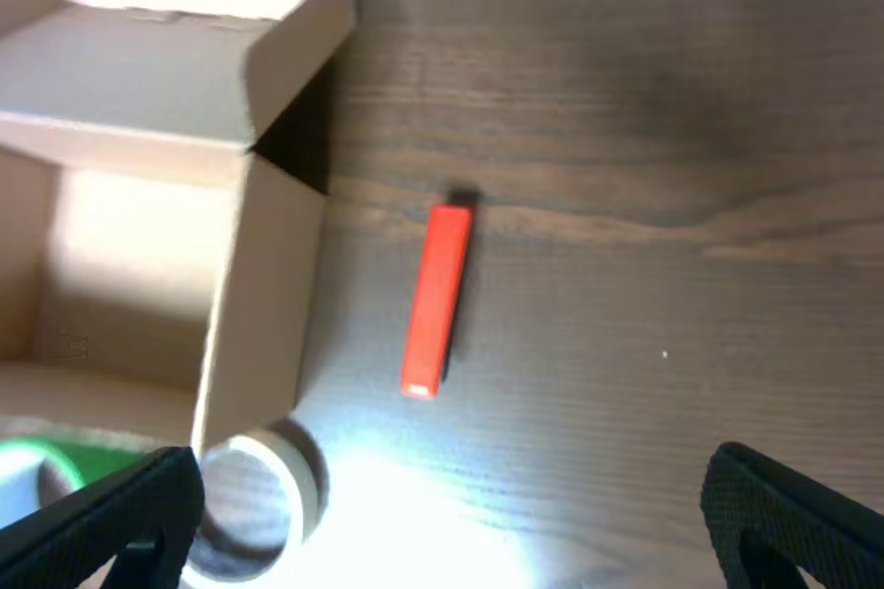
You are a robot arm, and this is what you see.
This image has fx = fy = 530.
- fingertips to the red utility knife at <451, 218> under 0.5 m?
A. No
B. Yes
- B.
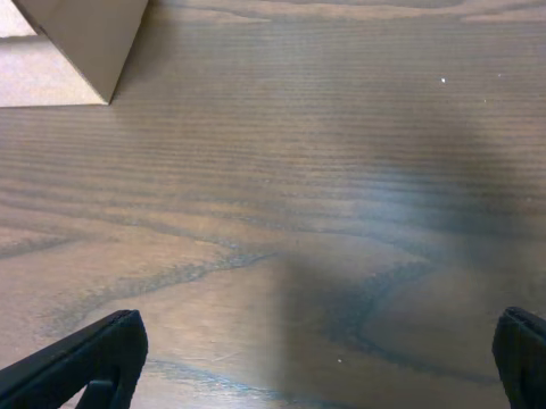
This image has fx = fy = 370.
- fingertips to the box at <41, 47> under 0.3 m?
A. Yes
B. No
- A.
